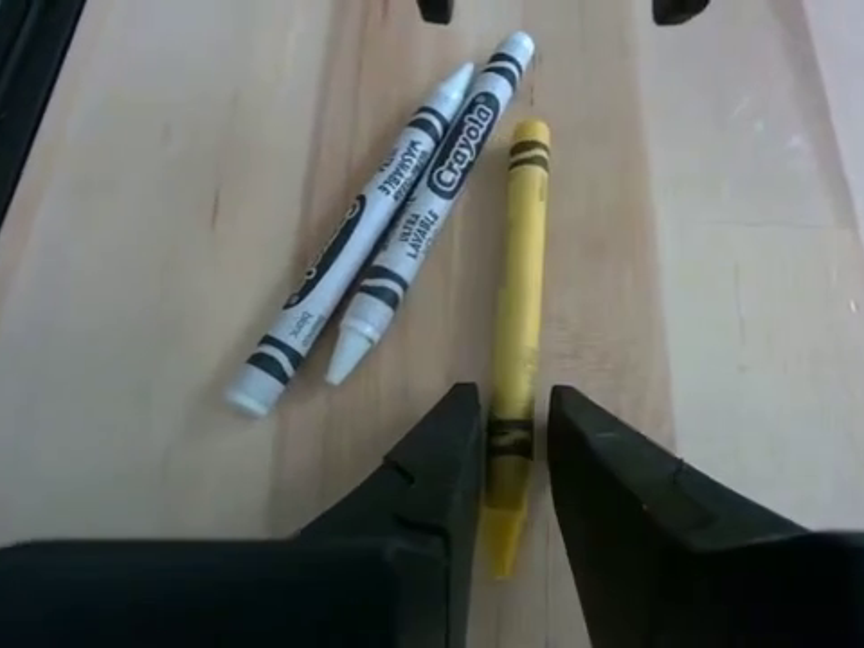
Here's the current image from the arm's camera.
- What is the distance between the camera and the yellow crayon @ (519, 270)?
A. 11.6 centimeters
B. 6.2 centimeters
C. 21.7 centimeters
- A. 11.6 centimeters
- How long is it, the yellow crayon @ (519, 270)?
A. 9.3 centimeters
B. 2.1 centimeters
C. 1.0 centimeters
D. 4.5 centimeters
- A. 9.3 centimeters
